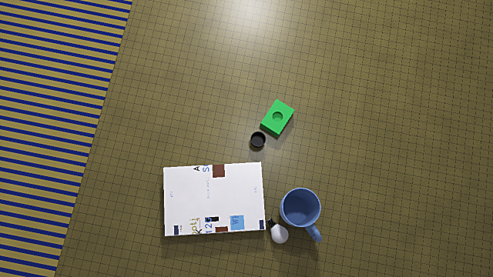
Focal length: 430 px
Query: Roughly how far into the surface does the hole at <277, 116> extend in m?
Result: 0.01 metres.
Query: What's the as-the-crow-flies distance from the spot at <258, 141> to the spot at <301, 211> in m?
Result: 0.17 metres.
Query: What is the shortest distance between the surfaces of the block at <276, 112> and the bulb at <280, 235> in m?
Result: 0.17 metres.
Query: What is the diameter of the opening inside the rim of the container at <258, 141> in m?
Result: 0.03 metres.
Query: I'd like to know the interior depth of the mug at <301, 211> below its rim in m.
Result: 0.09 metres.
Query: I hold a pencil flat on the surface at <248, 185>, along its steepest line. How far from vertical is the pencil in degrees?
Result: 90 deg.
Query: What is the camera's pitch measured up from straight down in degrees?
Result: 13 deg.
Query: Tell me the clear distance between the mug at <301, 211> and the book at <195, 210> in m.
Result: 0.03 metres.
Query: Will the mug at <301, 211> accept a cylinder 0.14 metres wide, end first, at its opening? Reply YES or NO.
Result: NO.
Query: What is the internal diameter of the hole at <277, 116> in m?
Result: 0.02 metres.
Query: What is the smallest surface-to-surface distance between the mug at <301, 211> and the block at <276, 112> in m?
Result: 0.13 metres.
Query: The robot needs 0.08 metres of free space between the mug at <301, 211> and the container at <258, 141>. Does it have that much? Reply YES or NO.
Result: YES.
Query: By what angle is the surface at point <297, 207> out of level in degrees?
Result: 0 deg.
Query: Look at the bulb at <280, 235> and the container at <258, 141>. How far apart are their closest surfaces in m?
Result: 0.15 metres.
